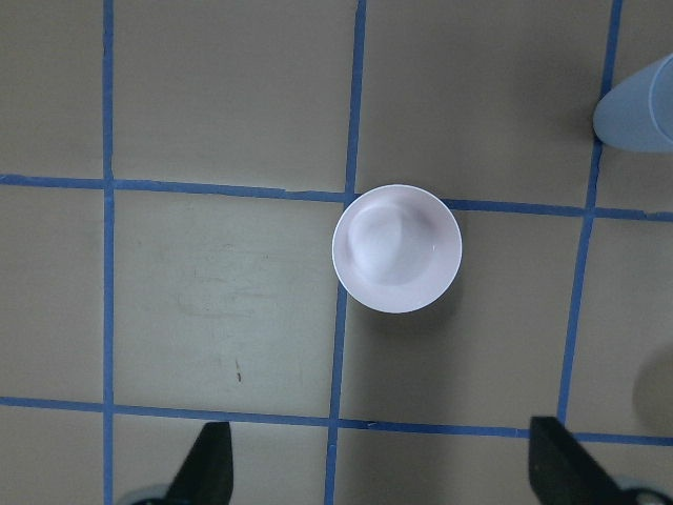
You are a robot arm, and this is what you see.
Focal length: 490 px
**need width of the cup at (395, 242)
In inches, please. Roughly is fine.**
5 inches.

